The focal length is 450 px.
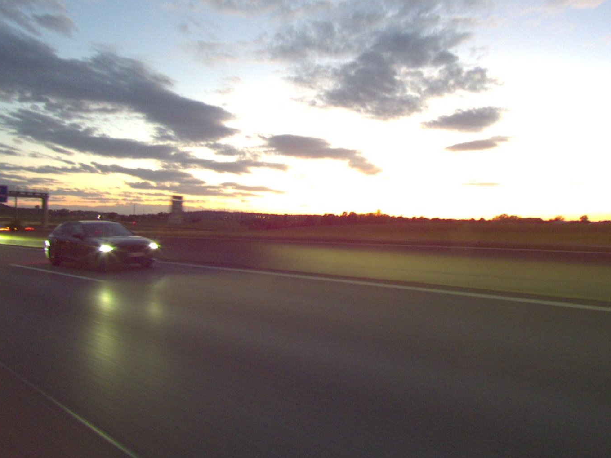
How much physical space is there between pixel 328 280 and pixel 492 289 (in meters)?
3.61

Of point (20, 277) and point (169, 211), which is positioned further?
point (169, 211)

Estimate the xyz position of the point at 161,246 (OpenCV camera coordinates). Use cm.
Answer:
(-552, 68, 1714)

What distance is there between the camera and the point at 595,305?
24.3ft

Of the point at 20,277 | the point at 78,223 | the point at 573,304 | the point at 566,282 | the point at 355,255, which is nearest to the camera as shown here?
the point at 573,304

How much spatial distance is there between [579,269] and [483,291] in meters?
1.69

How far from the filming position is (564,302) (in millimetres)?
7586

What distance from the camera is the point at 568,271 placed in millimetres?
8298

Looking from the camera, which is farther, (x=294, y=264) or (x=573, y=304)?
(x=294, y=264)

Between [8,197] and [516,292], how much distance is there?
289 feet

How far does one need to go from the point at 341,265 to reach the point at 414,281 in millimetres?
2162

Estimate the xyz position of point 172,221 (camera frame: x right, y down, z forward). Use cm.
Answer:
(-1569, -88, 5262)

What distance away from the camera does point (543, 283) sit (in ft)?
27.8

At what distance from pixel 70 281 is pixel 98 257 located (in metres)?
3.89

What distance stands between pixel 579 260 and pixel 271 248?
7.83 meters

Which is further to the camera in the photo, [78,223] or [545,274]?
[78,223]

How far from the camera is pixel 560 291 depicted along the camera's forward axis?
8.21m

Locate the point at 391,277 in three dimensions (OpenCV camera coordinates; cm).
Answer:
(198, 108, 1043)

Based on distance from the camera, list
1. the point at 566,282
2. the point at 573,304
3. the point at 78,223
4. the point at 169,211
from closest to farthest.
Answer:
the point at 573,304
the point at 566,282
the point at 78,223
the point at 169,211

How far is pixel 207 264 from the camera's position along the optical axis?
48.7 ft

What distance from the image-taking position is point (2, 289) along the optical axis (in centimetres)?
982

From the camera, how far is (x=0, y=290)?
9.64 meters

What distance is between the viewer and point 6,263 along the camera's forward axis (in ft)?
52.7
